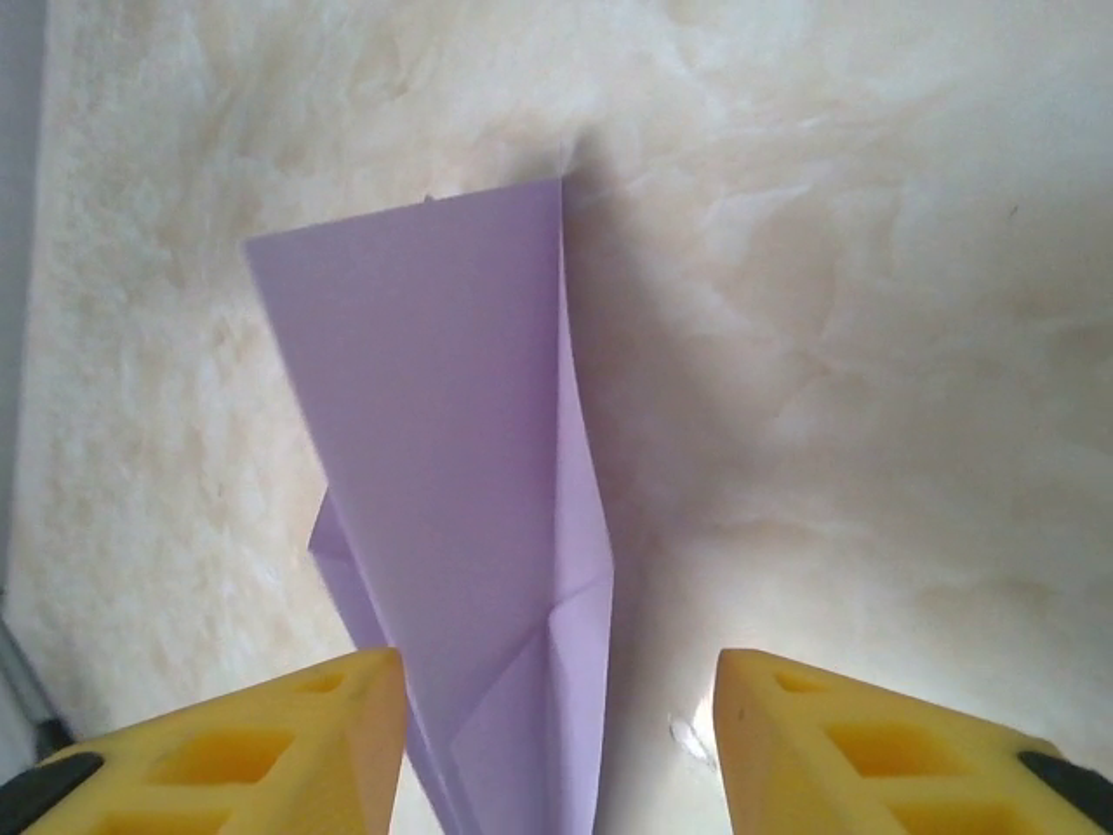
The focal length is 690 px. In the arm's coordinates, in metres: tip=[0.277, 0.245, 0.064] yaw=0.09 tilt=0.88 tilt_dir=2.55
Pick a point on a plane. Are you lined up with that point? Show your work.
Plane: pixel (444, 453)
Going straight down, the gripper lands at: (751, 618)
Gap right in the picture ≈ -0.048 m
Gap up in the picture ≈ 0.032 m
Picture right, in the arm's axes = (cos(yaw), sin(yaw)) = (cos(0.09), sin(0.09)) = (0.996, 0.090)
Picture up, in the arm's axes = (-sin(yaw), cos(yaw)) = (-0.090, 0.996)
Move = gap right * picture right + gap up * picture up = -0.048 * (0.996, 0.090) + 0.032 * (-0.090, 0.996) = (-0.051, 0.028) m
Goal = tip + move = (0.277, 0.245) + (-0.051, 0.028) = (0.226, 0.273) m
Length of the move = sqrt((-0.051)^2 + 0.028^2) = 0.058 m
Lined up (within 0.02 m)? 0.058 >= 0.02, so no
